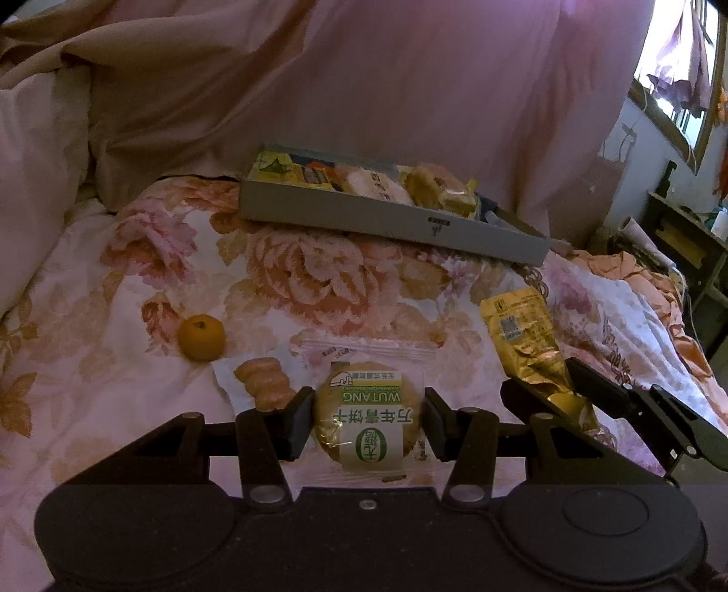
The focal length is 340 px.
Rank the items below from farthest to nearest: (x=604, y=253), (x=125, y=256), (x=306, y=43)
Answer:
(x=604, y=253) > (x=306, y=43) > (x=125, y=256)

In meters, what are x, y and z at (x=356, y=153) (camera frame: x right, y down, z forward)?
(-0.018, -0.270, 0.529)

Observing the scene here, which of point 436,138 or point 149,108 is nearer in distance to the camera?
point 149,108

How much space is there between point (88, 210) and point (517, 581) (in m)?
0.45

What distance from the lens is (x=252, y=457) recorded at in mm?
72

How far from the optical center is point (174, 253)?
0.866 ft

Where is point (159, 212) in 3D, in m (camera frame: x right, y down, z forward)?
(-0.192, -0.094, 0.264)

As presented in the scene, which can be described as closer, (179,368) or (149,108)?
(179,368)

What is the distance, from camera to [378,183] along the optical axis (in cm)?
33.2

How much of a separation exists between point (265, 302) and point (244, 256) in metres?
0.05

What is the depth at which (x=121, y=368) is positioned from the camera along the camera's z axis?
0.20m

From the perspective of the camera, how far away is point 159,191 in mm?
284

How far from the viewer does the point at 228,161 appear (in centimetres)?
43.8

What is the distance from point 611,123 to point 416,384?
2.770 ft

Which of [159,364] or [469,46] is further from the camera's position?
[469,46]

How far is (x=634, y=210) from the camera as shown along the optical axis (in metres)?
0.88

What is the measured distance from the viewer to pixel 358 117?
0.49 metres

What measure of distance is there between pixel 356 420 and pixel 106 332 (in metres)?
0.22

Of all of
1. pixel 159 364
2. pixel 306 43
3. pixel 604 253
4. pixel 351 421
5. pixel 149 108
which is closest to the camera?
pixel 351 421

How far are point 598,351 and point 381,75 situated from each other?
0.54 meters

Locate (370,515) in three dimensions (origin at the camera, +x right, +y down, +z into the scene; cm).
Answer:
(0.1, 3.7, 5.4)

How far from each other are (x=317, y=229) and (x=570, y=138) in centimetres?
64.6

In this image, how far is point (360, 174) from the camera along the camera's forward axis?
1.082 feet
